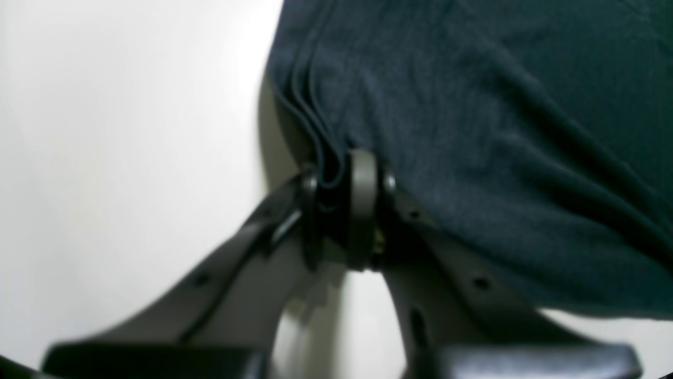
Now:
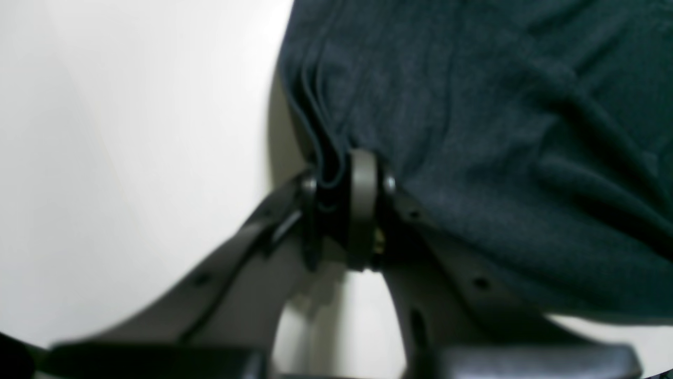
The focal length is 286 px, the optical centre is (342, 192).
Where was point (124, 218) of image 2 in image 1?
[29, 207]
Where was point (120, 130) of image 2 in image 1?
[29, 106]
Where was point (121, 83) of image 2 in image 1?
[34, 55]
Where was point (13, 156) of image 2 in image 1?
out of view
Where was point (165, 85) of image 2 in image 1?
[88, 59]
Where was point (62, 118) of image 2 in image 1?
out of view
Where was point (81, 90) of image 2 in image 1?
out of view
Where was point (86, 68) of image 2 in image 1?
out of view
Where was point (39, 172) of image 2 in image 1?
out of view
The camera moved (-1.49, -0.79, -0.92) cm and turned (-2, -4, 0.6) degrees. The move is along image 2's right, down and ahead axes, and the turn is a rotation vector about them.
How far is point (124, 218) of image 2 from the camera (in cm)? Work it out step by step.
Same point in image 1: (29, 207)
Lens distortion: too large to triangulate
Depth: about 11.8 cm
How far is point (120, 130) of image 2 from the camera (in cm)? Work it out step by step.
Same point in image 1: (29, 106)
Lens distortion: too large to triangulate
Depth: about 11.8 cm
